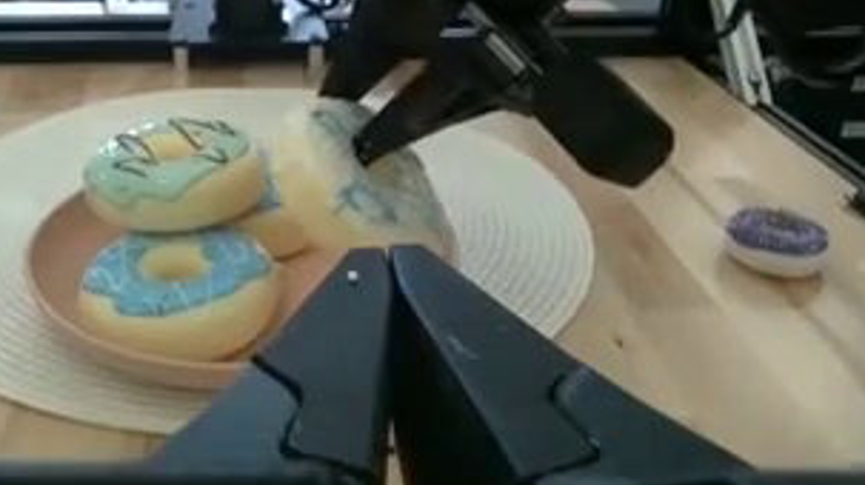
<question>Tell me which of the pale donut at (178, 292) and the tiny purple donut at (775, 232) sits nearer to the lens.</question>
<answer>The pale donut</answer>
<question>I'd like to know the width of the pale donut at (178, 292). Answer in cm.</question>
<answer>Roughly 8.0 centimeters</answer>
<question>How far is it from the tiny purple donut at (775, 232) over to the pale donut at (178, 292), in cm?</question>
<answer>Roughly 30.0 centimeters</answer>
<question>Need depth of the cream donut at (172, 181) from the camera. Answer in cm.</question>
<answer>Roughly 40.0 centimeters</answer>
